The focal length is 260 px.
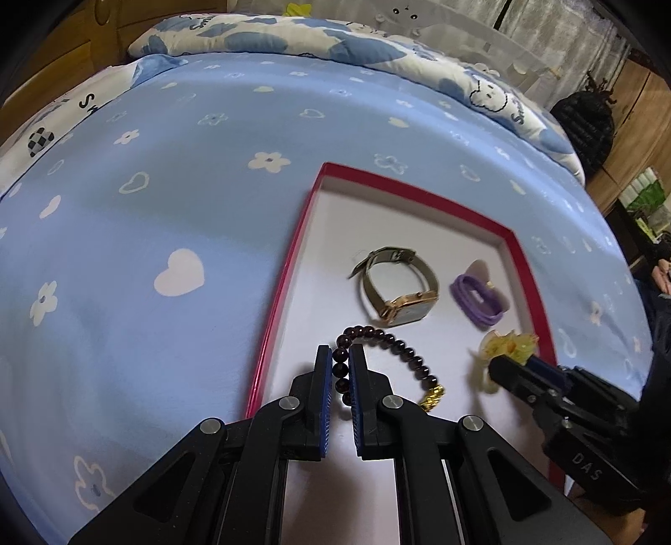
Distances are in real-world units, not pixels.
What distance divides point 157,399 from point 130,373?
0.024m

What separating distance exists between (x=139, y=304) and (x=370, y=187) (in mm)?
209

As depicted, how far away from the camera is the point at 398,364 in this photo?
15.1 cm

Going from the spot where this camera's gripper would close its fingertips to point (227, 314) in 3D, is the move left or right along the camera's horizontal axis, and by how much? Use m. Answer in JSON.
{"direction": "left", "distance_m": 0.066}

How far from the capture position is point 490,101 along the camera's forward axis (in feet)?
2.035

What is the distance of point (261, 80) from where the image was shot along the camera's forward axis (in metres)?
0.376

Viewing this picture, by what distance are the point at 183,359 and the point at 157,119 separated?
0.379m

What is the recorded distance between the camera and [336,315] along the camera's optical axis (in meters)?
0.161

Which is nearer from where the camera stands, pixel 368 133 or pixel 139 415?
pixel 139 415

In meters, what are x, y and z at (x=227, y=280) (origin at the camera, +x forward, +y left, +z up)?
(0.156, 0.071, 0.005)

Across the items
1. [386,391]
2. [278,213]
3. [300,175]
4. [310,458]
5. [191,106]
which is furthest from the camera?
[191,106]

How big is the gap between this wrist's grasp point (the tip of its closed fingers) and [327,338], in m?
0.022

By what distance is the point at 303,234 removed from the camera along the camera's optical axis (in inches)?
7.24

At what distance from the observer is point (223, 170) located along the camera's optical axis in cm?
21.9

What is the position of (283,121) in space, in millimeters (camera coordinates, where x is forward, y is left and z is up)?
(290, 74, 222)

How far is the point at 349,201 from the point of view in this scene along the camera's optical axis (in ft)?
0.737

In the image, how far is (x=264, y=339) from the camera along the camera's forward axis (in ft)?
0.392

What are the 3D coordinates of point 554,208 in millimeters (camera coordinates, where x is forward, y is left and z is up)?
(394, -466, 171)

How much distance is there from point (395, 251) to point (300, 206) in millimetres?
86

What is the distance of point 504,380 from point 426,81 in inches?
35.34

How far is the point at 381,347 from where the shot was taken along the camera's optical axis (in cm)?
15.5

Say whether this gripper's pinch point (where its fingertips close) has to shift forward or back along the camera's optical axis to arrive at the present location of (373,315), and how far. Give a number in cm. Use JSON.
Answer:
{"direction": "forward", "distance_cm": 3.7}

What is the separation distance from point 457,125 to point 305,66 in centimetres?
41.2

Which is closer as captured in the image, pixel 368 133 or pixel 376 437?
pixel 376 437

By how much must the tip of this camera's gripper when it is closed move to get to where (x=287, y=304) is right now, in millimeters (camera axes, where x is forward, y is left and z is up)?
(24, 31, 25)

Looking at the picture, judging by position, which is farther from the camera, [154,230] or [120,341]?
[154,230]

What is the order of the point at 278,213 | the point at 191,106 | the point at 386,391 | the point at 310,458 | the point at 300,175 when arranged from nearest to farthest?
the point at 310,458
the point at 386,391
the point at 278,213
the point at 300,175
the point at 191,106
